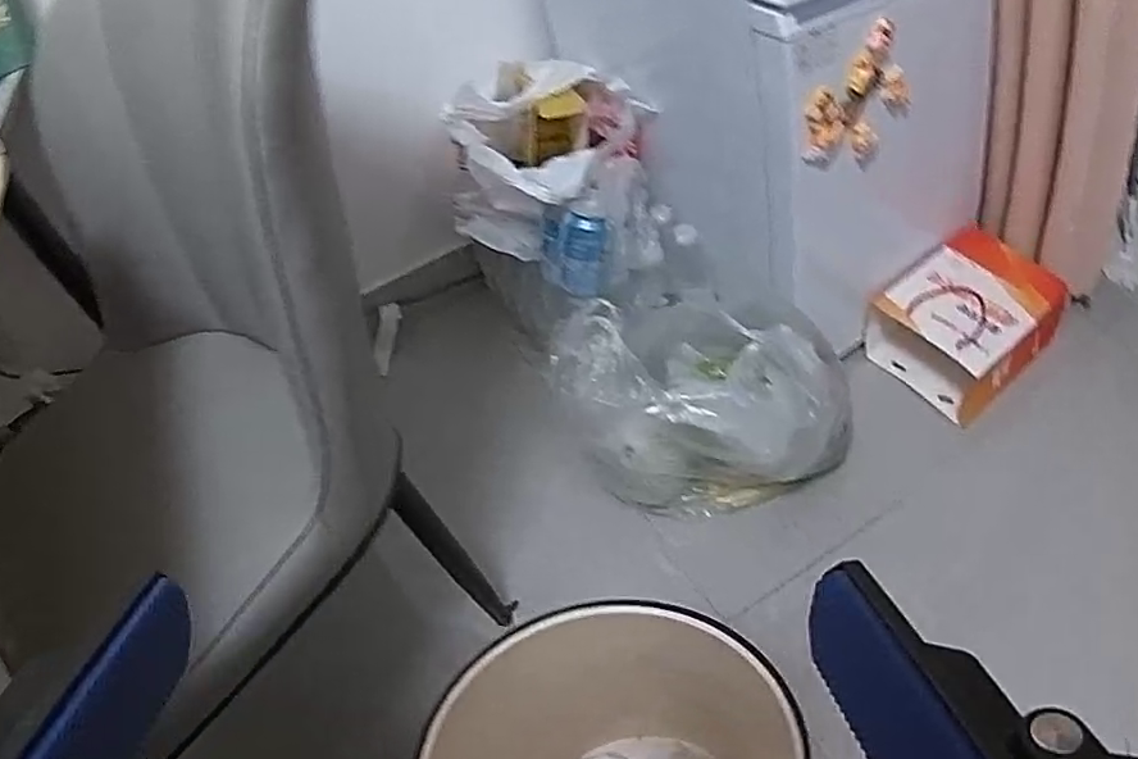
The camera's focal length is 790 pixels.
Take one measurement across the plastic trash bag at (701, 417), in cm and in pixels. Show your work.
Real size ≈ 27.3 cm
Edges: (701, 301), (701, 512)
Size in the image = 512 − 301 = 211 px
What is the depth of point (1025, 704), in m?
0.687
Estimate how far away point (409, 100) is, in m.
1.225
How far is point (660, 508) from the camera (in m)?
1.016
